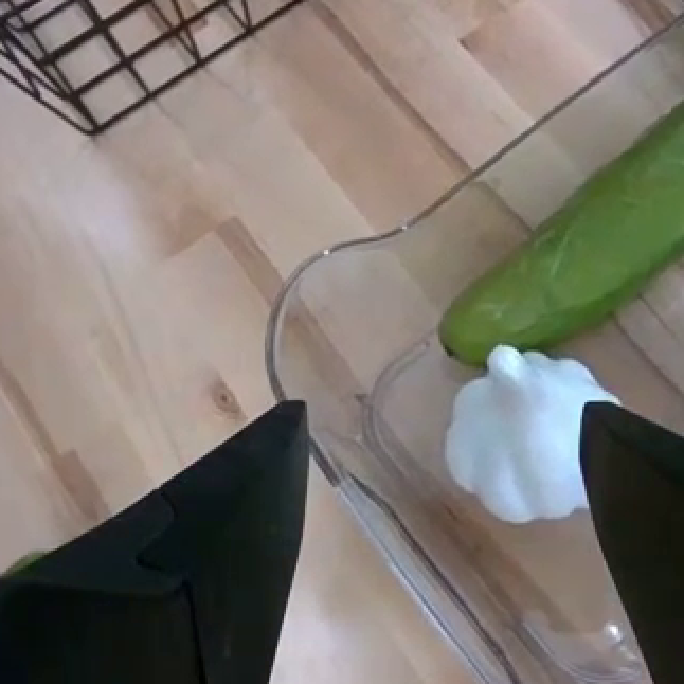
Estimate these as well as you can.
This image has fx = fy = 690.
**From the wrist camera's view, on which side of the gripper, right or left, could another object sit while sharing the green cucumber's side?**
right

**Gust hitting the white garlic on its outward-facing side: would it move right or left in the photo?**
left

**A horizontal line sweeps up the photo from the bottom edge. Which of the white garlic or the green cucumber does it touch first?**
the white garlic

